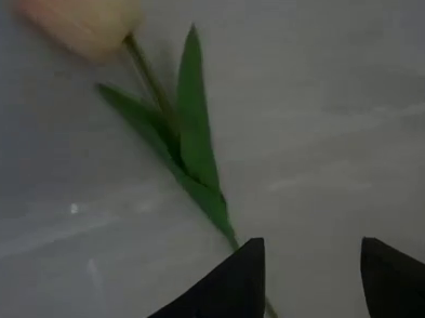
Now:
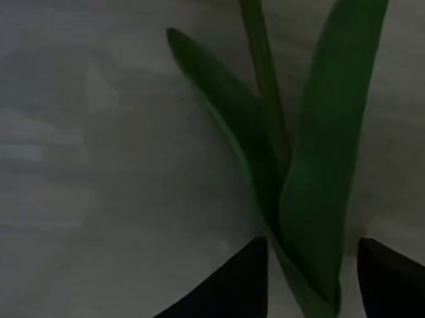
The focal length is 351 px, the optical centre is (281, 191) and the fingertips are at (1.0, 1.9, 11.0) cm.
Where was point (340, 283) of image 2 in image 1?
[221, 191]
